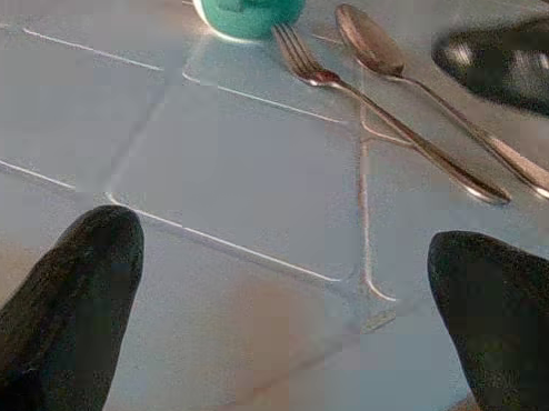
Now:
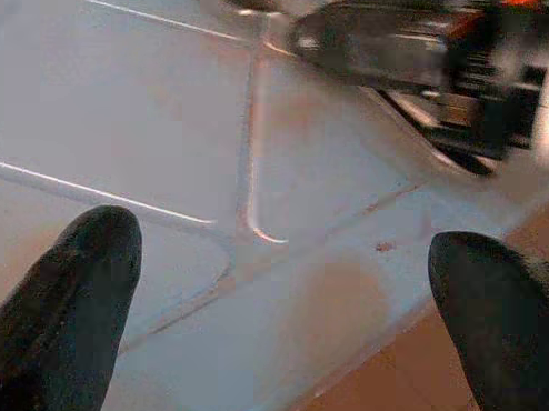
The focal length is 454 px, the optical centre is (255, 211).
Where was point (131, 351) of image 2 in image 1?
[285, 380]
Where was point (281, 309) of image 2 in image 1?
[399, 356]
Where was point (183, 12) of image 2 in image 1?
[294, 98]
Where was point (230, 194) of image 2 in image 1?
[349, 257]
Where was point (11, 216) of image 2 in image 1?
[182, 265]
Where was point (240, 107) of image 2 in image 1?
[349, 182]
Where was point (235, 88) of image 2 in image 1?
[343, 165]
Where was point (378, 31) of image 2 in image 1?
moved
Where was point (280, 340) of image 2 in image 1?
[401, 382]
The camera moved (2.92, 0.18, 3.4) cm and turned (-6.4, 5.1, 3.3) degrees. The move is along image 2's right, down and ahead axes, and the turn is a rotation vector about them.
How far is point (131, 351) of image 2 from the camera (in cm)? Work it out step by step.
In image 1: (285, 380)
Lens distortion: small
Without the rotation = (285, 380) rotated by (6.4, -5.1, -3.3) degrees = (252, 323)
Shift in x = 252 - 131 = 121 px
Pixels from centre = 252 - 255 = -3 px
Depth = (focal length · move right - pixels from centre · move ahead) / shift = (454 · 2.92 - (-3) · 3.4) / 121 = (1325.68 - (-10.2)) / 121 = 1335.88 / 121 = 11.0 cm
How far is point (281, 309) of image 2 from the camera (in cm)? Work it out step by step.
In image 1: (399, 356)
Lens distortion: small
Without the rotation = (399, 356) rotated by (6.4, -5.1, -3.3) degrees = (359, 292)
Shift in x = 359 - 281 = 78 px
Pixels from centre = 359 - 255 = 104 px
Depth = (focal length · move right - pixels from centre · move ahead) / shift = (454 · 2.92 - 104 · 3.4) / 78 = (1325.68 - 353.6) / 78 = 972.08 / 78 = 12.5 cm
